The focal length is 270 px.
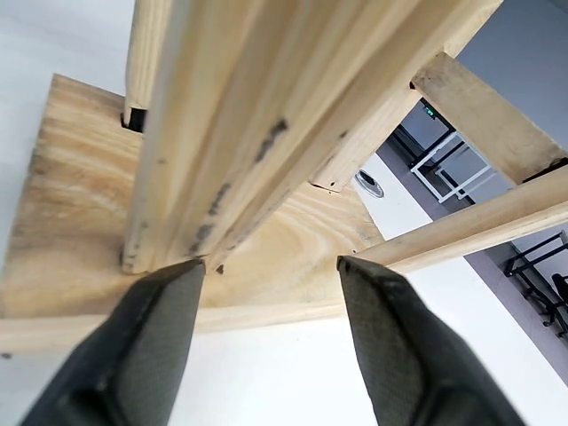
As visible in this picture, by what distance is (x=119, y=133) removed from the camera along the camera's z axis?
0.161m

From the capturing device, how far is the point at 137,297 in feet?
0.218

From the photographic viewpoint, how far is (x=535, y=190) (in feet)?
0.391

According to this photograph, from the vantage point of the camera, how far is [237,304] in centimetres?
14.1

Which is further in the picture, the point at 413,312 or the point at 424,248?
the point at 424,248

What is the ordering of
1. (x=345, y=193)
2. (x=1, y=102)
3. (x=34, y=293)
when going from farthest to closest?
(x=345, y=193) → (x=1, y=102) → (x=34, y=293)

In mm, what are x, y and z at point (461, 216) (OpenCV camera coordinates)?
(94, -9, 140)

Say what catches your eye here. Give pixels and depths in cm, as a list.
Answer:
- seat board [70,204]: 12.0 cm

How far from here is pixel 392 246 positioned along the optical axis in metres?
0.167

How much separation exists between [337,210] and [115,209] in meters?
0.185

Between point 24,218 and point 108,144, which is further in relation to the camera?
point 108,144

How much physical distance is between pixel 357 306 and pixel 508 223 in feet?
0.315

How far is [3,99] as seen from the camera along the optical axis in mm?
146

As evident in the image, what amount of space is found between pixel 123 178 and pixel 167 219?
2.98 inches

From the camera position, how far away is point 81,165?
13.5 centimetres

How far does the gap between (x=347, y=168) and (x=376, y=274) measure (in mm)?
206

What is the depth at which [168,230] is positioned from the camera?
3.63 inches

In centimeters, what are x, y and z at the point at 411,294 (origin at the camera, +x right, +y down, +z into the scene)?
(3.3, 1.5, 6.8)
